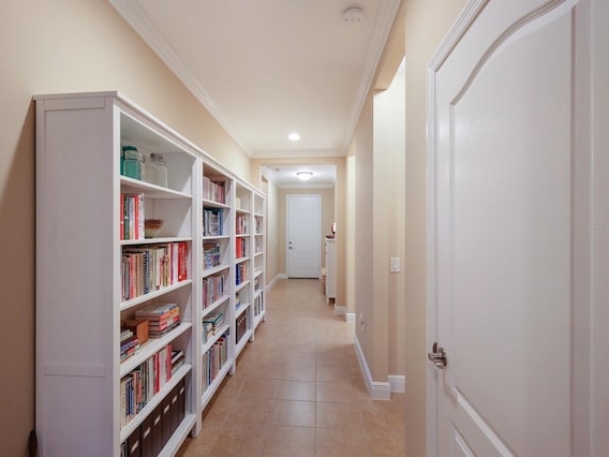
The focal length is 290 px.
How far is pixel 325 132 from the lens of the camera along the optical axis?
13.0ft

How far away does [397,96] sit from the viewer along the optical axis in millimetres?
2456

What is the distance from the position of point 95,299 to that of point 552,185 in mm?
1462

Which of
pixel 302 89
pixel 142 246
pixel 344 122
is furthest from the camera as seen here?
pixel 344 122

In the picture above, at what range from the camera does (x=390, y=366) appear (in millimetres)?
2532

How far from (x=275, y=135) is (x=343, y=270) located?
2372 mm

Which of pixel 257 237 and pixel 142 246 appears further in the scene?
pixel 257 237

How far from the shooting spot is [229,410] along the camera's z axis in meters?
2.16

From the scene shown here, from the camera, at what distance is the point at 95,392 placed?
43.3 inches

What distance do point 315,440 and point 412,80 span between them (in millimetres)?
2200

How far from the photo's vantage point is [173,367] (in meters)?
1.75

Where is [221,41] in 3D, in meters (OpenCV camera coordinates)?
(-0.60, -1.34, 2.03)

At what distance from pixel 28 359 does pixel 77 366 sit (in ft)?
0.62

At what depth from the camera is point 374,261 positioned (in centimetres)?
239

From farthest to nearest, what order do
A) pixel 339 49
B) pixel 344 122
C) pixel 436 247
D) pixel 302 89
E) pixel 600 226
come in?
pixel 344 122
pixel 302 89
pixel 339 49
pixel 436 247
pixel 600 226

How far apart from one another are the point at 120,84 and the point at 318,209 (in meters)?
6.42

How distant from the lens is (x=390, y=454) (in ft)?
5.91

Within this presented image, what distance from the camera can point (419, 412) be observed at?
50.2 inches

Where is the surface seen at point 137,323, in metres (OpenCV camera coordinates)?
(-0.91, 0.52, 1.52)

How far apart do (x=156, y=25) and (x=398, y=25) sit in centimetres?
154

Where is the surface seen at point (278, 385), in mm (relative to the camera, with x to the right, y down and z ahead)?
(-240, 1386, 2522)

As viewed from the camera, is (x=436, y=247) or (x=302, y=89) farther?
(x=302, y=89)

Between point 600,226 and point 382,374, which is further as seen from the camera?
point 382,374
